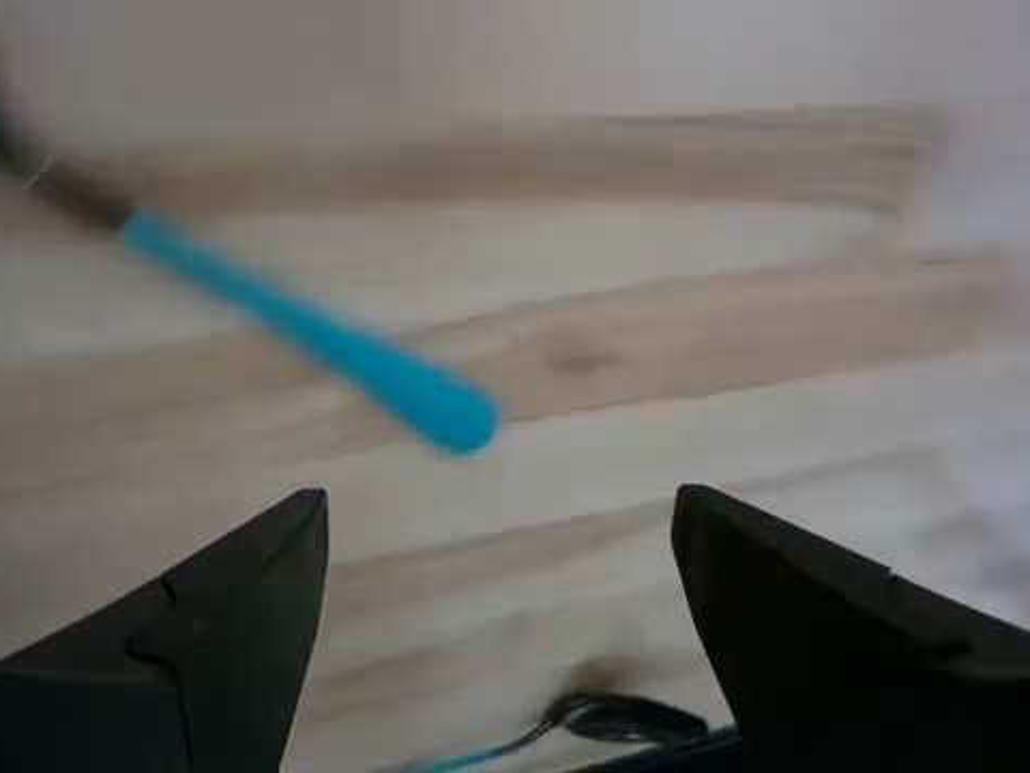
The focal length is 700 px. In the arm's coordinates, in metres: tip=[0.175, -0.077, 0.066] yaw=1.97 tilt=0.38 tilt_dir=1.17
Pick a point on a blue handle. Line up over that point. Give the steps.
Blue handle: pixel (318, 333)
Where the gripper would land: (390, 281)
Error right in the picture ~ -0.019 m
Error up in the picture ~ -0.012 m
Picture right, in the arm's axes = (cos(yaw), sin(yaw)) = (cos(1.97), sin(1.97)) = (-0.389, 0.921)
Picture up, in the arm's axes = (-sin(yaw), cos(yaw)) = (-0.921, -0.389)
Move = error right * picture right + error up * picture up = -0.019 * (-0.389, 0.921) + (-0.012) * (-0.921, -0.389) = (0.018, -0.013) m
New position = tip + move = (0.175, -0.077) + (0.018, -0.013) = (0.193, -0.090) m
Distance to move = sqrt(0.018**2 + (-0.013)**2) = 0.022 m
Lined up to begin with (within 0.02 m)? 0.022 >= 0.02, so no
